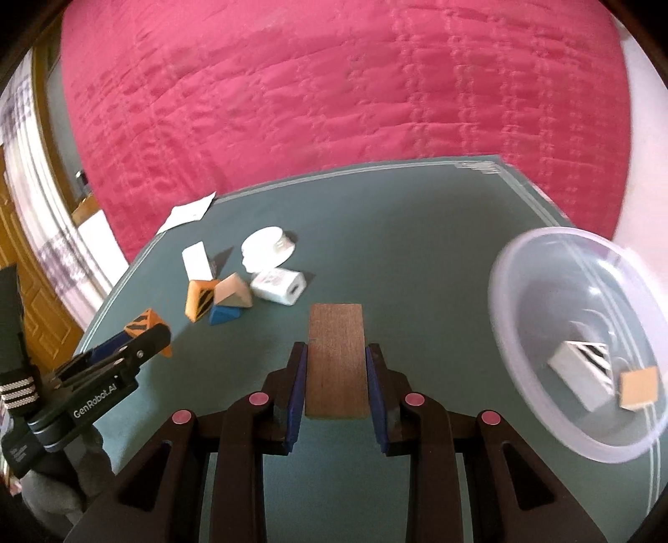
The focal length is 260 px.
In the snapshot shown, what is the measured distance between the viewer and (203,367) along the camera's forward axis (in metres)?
0.207

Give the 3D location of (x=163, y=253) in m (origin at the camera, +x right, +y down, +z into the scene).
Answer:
(-0.331, -0.056, 0.415)

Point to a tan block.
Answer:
(639, 389)

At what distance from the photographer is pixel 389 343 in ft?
0.622

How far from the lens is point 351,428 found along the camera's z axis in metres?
0.148

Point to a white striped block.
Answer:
(585,372)

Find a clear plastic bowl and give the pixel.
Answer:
(543, 401)

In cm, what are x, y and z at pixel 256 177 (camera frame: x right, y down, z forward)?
(-17.4, -23.6, 52.7)

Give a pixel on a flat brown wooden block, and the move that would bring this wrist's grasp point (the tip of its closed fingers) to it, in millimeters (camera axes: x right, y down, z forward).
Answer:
(336, 359), offset (0, -1, -14)

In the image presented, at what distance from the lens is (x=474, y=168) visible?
1.265 ft

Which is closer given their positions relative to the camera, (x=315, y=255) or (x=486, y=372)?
(x=486, y=372)

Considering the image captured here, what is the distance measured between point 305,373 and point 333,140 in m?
0.481

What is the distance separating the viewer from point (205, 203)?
52.4cm

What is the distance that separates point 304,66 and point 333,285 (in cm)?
43.1

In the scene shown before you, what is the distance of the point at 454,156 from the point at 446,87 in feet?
0.482

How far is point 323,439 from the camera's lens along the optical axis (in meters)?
0.145

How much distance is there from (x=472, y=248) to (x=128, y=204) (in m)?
0.893

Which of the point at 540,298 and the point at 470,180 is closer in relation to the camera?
the point at 540,298

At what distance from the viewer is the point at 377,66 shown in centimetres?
34.4

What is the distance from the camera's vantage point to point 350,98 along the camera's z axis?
1.309ft

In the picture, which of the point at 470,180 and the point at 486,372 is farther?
the point at 470,180
